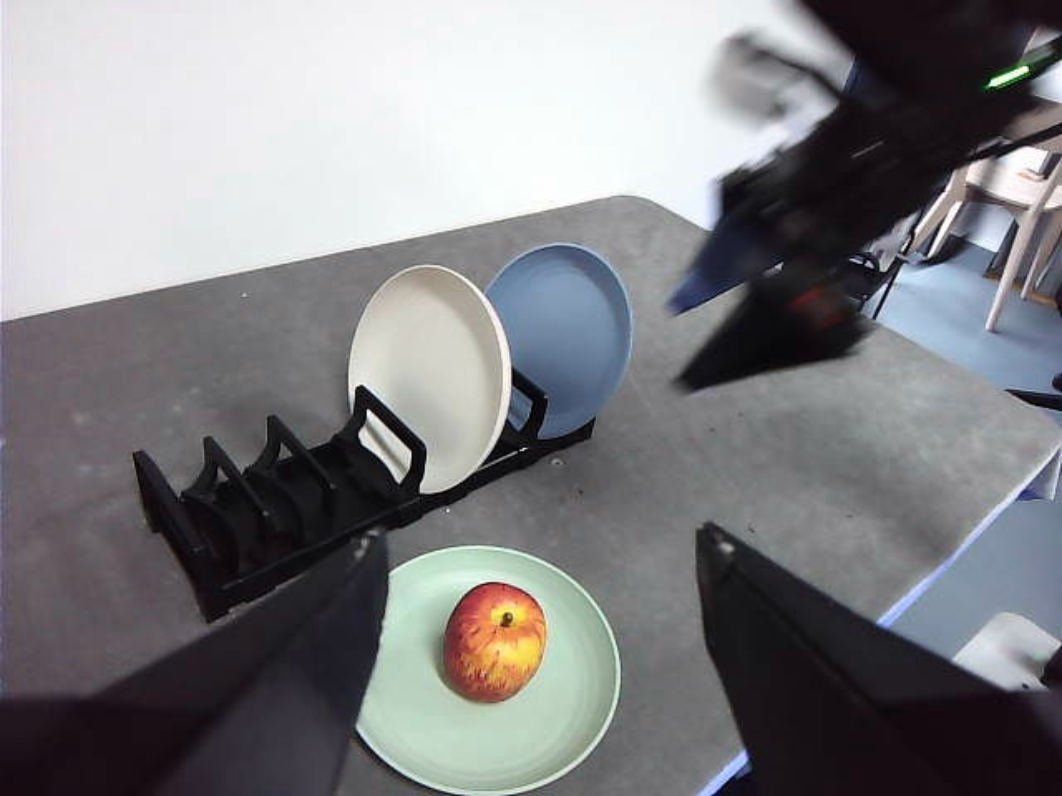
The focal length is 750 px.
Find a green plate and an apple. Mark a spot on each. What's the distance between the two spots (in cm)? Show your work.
Green plate: pixel (455, 745), depth ≈ 50.4 cm
Apple: pixel (495, 629), depth ≈ 50.7 cm
Gap in the image plane ≈ 8.0 cm
Depth gap = 50.7 - 50.4 = 0.3 cm
Straight-line distance = √(gap in the image plane² + depth gap²) = √(8.0² + 0.3²) = 8.0 cm
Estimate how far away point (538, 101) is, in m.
1.12
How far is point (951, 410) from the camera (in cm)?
92.6
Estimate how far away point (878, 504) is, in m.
0.77
